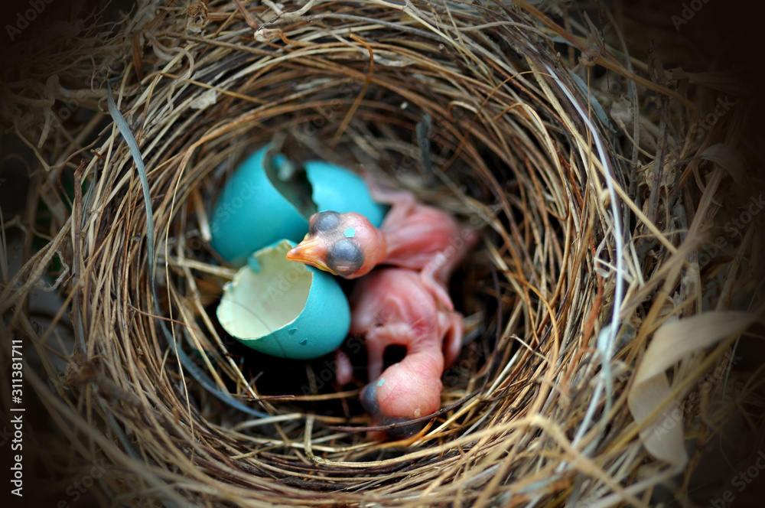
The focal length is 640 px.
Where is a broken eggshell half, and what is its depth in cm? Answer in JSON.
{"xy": [281, 202], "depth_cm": 10.8}
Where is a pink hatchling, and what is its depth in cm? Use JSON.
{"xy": [388, 242], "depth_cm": 11.2}
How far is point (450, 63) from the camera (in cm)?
11.2
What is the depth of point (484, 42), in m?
0.107
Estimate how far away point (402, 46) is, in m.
0.114
